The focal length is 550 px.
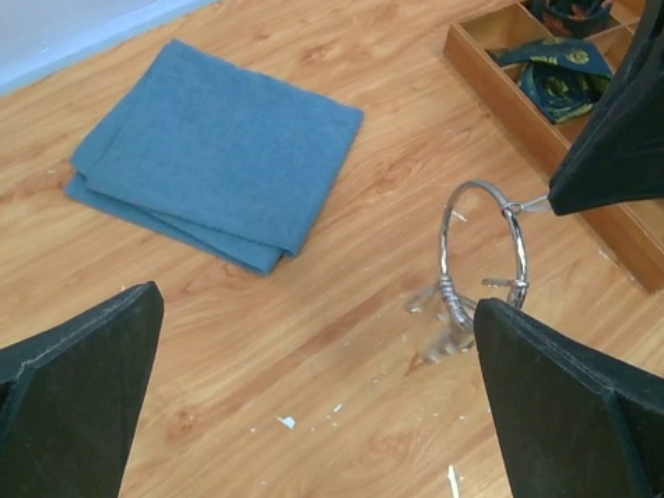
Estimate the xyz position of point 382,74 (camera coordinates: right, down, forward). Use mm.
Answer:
(58, -200, 625)

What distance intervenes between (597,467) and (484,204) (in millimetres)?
480

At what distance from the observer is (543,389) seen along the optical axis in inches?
4.11

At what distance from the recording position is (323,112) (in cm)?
57.2

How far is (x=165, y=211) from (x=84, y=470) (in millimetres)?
428

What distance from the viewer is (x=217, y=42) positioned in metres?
0.643

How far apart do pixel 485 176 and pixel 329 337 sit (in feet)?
0.772

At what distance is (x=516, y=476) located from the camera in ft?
0.387

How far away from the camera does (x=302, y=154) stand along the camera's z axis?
0.550 m

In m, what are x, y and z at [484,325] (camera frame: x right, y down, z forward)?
(0.039, 0.019, 0.141)

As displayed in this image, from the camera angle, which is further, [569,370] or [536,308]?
[536,308]

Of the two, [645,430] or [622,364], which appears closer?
[645,430]

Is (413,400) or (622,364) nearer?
(622,364)

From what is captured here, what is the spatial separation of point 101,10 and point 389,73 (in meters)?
0.348

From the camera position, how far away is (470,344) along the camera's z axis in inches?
18.77

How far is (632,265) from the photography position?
509mm

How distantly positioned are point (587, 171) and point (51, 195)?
0.495 m

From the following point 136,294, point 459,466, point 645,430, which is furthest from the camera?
point 459,466

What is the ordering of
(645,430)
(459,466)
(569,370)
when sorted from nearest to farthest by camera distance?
(645,430) < (569,370) < (459,466)

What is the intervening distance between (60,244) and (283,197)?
0.709ft

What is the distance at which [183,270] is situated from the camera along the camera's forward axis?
0.502 meters

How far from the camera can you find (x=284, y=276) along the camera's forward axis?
50.2 centimetres

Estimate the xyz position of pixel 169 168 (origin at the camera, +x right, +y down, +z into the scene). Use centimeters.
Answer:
(-16.1, -8.0, 53.4)
